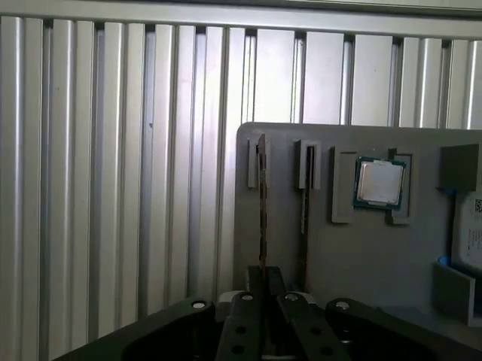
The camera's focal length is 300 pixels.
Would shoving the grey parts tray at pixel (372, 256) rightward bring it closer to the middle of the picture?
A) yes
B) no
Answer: B) no
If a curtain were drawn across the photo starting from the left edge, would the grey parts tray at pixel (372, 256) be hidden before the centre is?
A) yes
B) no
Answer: B) no
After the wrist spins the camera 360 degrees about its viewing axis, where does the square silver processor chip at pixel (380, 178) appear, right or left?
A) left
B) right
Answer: B) right
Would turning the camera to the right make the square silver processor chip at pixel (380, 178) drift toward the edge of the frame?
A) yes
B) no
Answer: B) no
